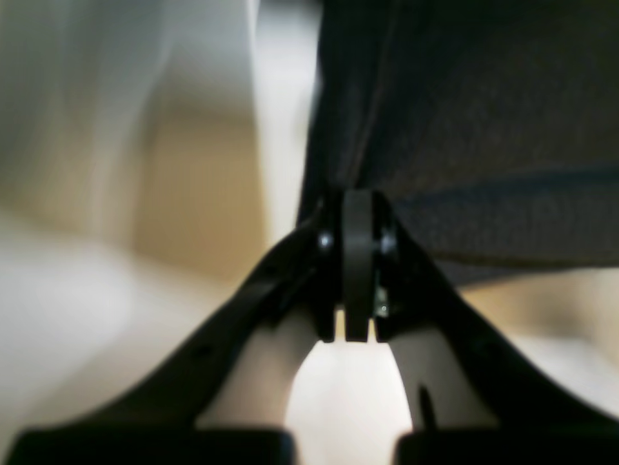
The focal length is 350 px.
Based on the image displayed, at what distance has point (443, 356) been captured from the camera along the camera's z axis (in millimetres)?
64

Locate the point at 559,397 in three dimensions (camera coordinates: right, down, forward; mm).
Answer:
(39, 25, 49)

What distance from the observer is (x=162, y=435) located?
0.138ft

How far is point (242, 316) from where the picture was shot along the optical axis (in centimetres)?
7.1

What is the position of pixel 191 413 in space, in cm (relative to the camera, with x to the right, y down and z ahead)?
(-1.7, 2.6, 5.3)

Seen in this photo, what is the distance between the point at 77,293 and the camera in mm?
254

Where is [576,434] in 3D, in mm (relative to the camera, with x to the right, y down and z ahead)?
(31, 23, 36)

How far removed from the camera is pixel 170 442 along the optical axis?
0.137 feet

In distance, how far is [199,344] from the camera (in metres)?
0.066

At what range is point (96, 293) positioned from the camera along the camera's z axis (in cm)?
25.3

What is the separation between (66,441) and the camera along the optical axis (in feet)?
0.142

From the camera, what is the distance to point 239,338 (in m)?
0.066
